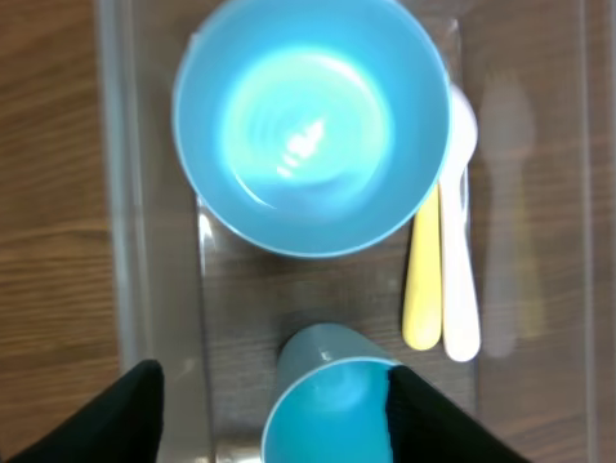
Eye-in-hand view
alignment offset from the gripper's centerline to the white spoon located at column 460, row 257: 10 centimetres right and 5 centimetres down
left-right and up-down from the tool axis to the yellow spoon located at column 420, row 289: 8 centimetres right and 6 centimetres down
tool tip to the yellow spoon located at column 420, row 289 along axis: 13 centimetres
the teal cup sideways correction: 3 centimetres right
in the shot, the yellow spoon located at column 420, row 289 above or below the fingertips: Above
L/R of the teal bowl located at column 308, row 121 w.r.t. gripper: Right
